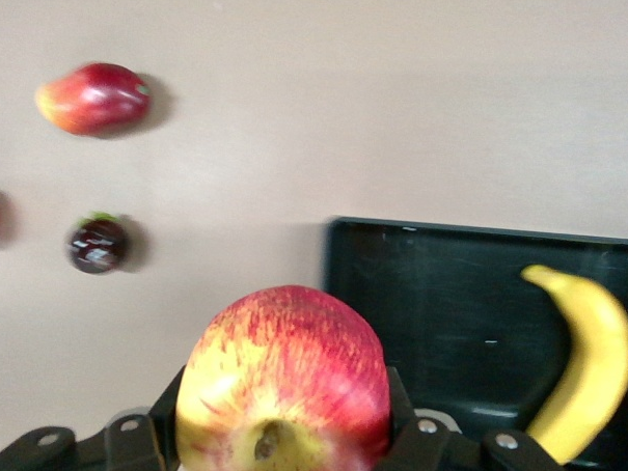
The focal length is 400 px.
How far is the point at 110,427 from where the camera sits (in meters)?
0.110

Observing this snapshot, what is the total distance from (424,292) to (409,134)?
0.155m

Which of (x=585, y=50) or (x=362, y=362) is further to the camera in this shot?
(x=585, y=50)

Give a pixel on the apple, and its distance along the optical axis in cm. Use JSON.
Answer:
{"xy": [284, 389], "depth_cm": 10.8}

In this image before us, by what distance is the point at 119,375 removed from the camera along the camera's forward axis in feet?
1.562

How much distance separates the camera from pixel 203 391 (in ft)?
0.363

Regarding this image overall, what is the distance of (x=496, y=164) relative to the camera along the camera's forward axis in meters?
0.377

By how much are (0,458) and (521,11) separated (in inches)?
17.74

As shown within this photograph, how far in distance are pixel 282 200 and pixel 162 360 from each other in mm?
236

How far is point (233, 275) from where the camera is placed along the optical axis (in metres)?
0.436

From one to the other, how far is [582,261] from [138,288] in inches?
18.15

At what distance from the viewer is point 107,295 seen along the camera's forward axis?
467mm

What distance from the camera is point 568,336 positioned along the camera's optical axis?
37.8 cm

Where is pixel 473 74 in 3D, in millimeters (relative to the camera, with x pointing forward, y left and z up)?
(373, -148, 149)

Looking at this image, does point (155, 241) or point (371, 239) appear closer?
point (371, 239)

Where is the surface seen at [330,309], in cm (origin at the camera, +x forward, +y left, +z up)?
(12.7, -0.5, -2.4)

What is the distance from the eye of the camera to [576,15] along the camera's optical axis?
354 millimetres
